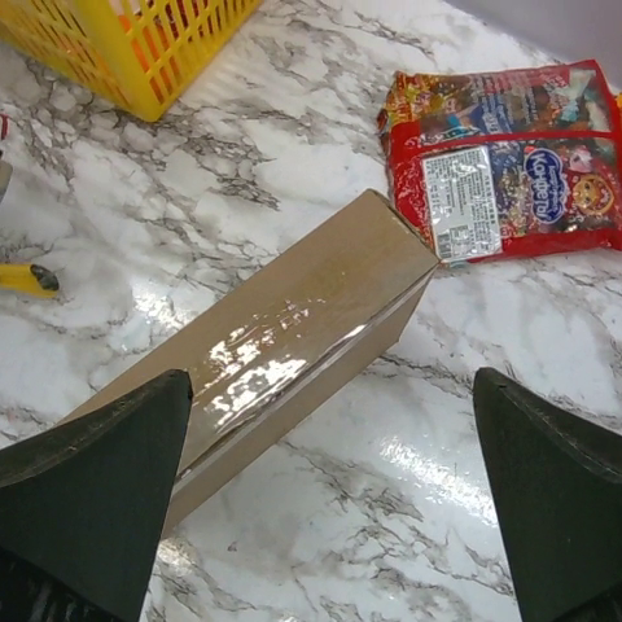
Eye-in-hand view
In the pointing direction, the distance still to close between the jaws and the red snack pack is 32.2 centimeters.
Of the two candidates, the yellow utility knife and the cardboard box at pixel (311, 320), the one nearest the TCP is the cardboard box.
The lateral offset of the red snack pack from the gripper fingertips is 15.4 centimeters right.
